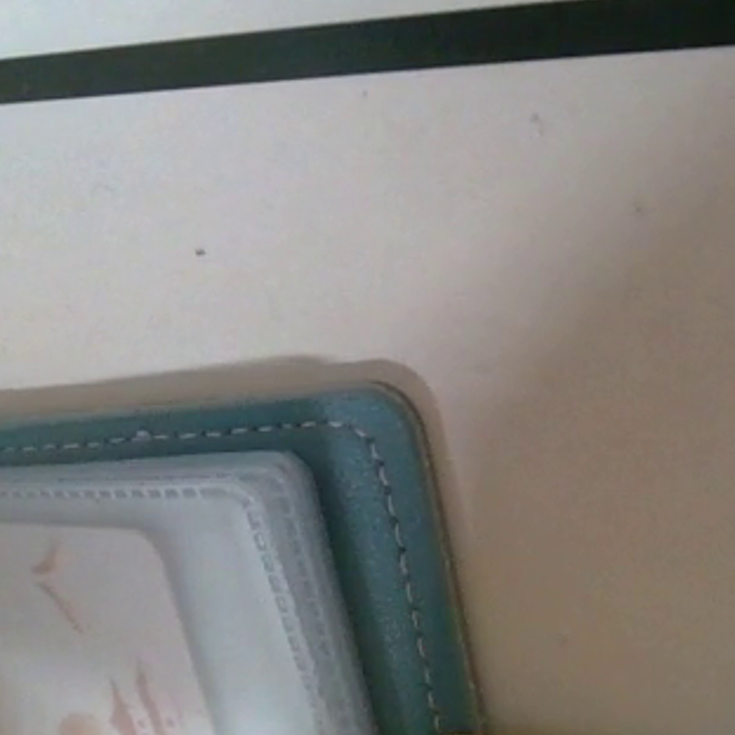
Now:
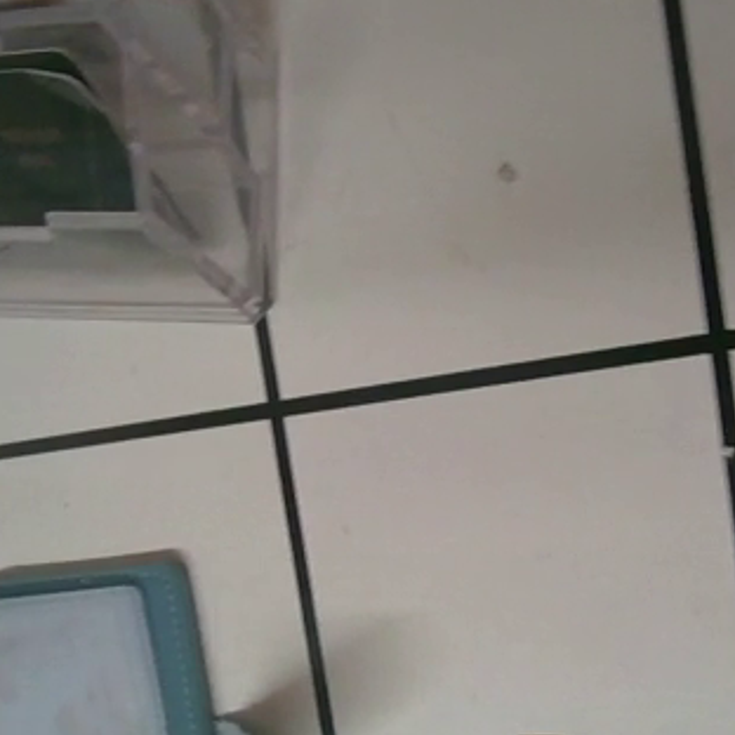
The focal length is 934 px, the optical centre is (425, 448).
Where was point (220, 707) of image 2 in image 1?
out of view
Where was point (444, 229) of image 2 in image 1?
out of view
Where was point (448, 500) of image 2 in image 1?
out of view
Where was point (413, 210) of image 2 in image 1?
out of view
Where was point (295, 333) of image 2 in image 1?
out of view
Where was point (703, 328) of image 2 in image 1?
out of view
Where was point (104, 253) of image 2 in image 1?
out of view
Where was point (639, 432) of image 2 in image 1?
out of view
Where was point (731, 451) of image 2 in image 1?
out of view
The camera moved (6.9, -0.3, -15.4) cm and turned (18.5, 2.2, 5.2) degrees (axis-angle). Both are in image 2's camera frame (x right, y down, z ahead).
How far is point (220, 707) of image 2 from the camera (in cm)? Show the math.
In image 1: out of view, so can't triangulate
Estimated depth ≈ 23.2 cm
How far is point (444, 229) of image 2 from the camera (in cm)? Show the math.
In image 1: out of view, so can't triangulate
Estimated depth ≈ 20.0 cm
